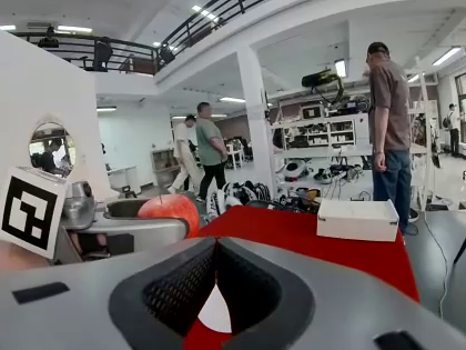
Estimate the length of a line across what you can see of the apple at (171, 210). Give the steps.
Actual span ≈ 6.9 cm
Edge pixels: (148, 201), (199, 222)
Span in the image = √((199 - 148)² + (222 - 201)²) = 55 px
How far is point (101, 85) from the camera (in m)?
2.673
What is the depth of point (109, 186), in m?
1.602
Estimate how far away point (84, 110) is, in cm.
142.3
